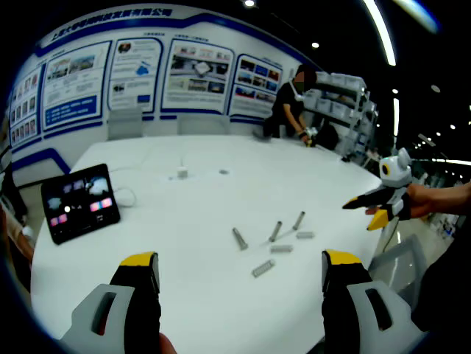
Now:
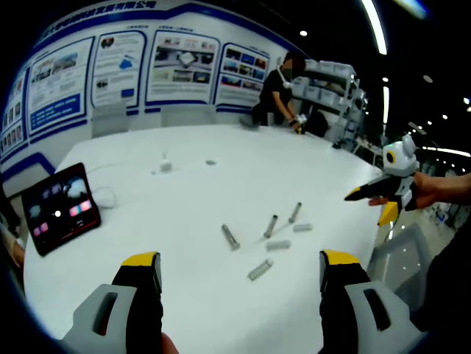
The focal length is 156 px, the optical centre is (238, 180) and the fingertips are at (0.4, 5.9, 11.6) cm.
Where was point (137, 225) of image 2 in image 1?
[154, 224]
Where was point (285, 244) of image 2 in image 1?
[288, 248]
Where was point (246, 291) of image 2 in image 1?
[249, 289]
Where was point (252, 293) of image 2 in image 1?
[255, 292]
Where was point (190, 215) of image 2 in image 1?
[204, 218]
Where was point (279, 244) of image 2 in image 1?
[282, 247]
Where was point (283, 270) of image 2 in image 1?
[285, 271]
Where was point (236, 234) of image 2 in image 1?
[245, 236]
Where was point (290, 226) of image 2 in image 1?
[293, 233]
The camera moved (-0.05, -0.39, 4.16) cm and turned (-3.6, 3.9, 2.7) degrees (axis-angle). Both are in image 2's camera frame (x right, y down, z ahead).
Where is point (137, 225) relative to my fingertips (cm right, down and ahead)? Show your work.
Match in image 1: (154, 224)
Lens distortion: too large to triangulate
Depth by eye ≈ 27.0 cm
Right of the camera ≈ -21.0 cm
Down from the camera ≈ 9.4 cm
From the fingertips = (right, down, depth) − fingertips = (-21.0, 9.4, 27.0) − (0.4, 5.9, 11.6) = (-21.4, 3.5, 15.4) cm
Would closing now pinch that exact spot? no
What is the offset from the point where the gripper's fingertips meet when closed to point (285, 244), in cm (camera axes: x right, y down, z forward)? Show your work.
Match in image 1: (288, 248)
Lens distortion: too large to triangulate
Depth by eye ≈ 29.1 cm
Right of the camera ≈ 9.8 cm
Down from the camera ≈ 13.1 cm
From the fingertips = (right, down, depth) − fingertips = (9.8, 13.1, 29.1) − (0.4, 5.9, 11.6) = (9.4, 7.2, 17.5) cm
Would closing now pinch that exact spot? no
